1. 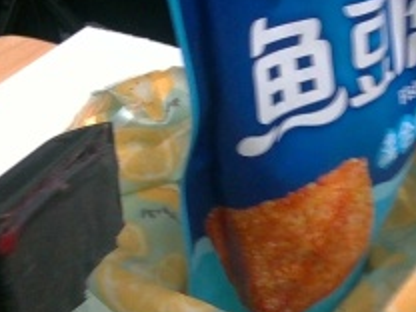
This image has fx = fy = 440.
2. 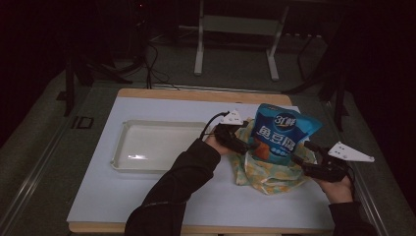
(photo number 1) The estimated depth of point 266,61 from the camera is 120 millimetres.
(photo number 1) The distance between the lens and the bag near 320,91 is 135 millimetres.
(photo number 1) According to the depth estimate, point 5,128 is 333 millimetres from the camera.
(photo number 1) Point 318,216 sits 157 millimetres from the camera.
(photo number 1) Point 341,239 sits 175 millimetres from the camera.
